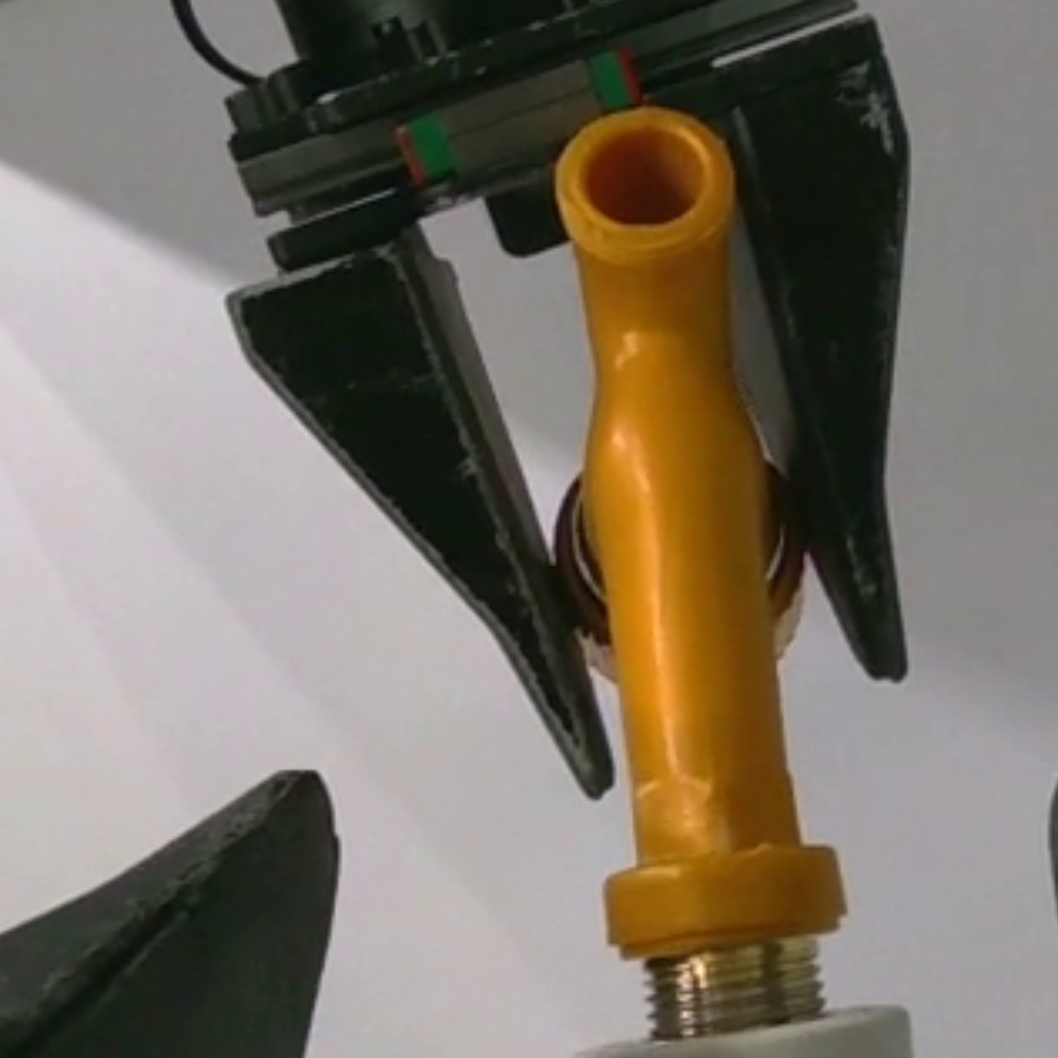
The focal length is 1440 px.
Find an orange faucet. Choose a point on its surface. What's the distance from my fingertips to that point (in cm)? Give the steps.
Where the fingertips would meet: at (696, 785), depth ≈ 14.9 cm
Orange faucet: at (691, 577), depth ≈ 16.7 cm
Ahead = object depth - fingertip depth = 16.7 - 14.9 = 1.8 cm
Right of the fingertips ≈ -0.1 cm
Down from the fingertips ≈ -2.2 cm
Straight-line distance = sqrt(ahead^2 + right^2 + down^2) = sqrt(1.8^2 + (-0.1)^2 + (-2.2)^2) = 2.8 cm
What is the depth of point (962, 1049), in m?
0.786
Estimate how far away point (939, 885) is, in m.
0.794
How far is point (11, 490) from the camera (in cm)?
89.0
